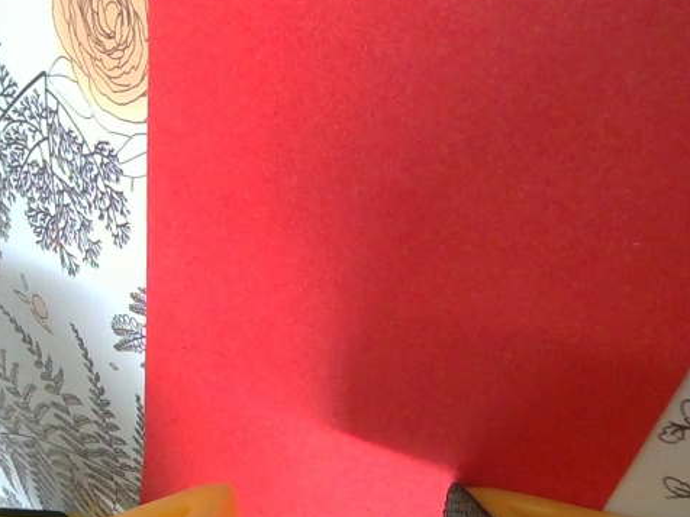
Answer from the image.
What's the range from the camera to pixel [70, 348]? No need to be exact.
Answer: 0.15 metres
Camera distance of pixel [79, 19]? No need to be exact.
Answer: 0.11 metres
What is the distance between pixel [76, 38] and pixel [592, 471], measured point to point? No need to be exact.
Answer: 0.12 metres
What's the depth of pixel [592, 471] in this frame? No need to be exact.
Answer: 0.07 metres
